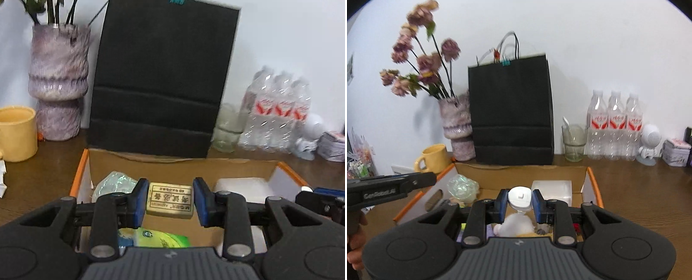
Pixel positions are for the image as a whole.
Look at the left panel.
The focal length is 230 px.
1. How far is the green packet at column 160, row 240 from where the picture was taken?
23.1 cm.
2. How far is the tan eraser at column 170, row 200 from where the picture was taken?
13.4 cm.
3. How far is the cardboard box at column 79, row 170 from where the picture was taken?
26.2 cm.
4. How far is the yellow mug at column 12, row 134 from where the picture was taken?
33.0 cm.
